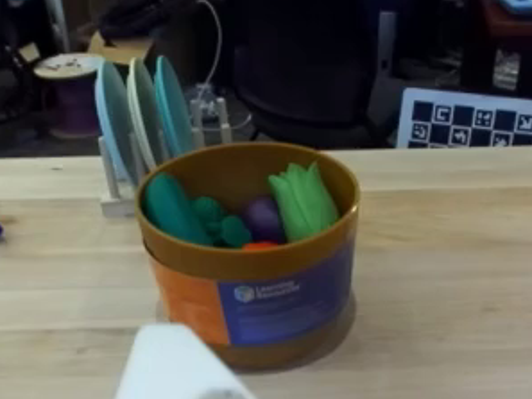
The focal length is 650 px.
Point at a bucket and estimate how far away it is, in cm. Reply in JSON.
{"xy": [260, 299], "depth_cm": 37.4}
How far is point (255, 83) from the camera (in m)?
1.804
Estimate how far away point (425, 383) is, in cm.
39.8
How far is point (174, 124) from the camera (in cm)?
53.0
